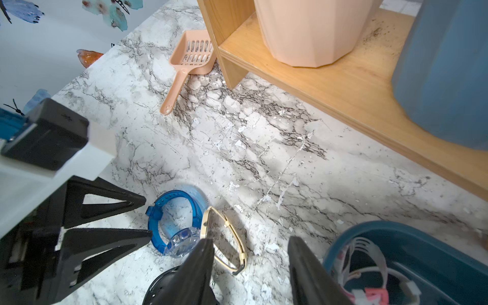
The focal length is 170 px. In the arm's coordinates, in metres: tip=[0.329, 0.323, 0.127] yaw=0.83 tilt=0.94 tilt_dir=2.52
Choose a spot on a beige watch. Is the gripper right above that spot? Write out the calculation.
Beige watch: pixel (241, 248)
Where the gripper would land: (262, 246)
Offset right in the image ≈ -0.021 m
Offset up in the image ≈ -0.002 m
Image right, in the arm's axes = (cos(yaw), sin(yaw)) = (cos(0.83), sin(0.83)) = (0.675, 0.738)
Image up, in the arm's axes = (-sin(yaw), cos(yaw)) = (-0.738, 0.675)
Move = offset right · image right + offset up · image up = -0.021 · (0.675, 0.738) + (-0.002) · (-0.738, 0.675) = (-0.013, -0.017) m
Goal = tip + move = (0.329, 0.323) + (-0.013, -0.017) = (0.316, 0.306) m
Length of the move = √((-0.013)² + (-0.017)²) = 0.021 m
Lined up (within 0.02 m)? 0.021 ≥ 0.02, so no
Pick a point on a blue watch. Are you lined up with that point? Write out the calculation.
Blue watch: pixel (183, 240)
Where the gripper would land: (262, 246)
Offset right in the image ≈ -0.081 m
Offset up in the image ≈ 0.004 m
Image right, in the arm's axes = (cos(yaw), sin(yaw)) = (cos(0.83), sin(0.83)) = (0.675, 0.738)
Image up, in the arm's axes = (-sin(yaw), cos(yaw)) = (-0.738, 0.675)
Move = offset right · image right + offset up · image up = -0.081 · (0.675, 0.738) + 0.004 · (-0.738, 0.675) = (-0.058, -0.057) m
Goal = tip + move = (0.329, 0.323) + (-0.058, -0.057) = (0.271, 0.266) m
Length of the move = √((-0.058)² + (-0.057)²) = 0.081 m
Lined up (within 0.02 m)? 0.081 ≥ 0.02, so no
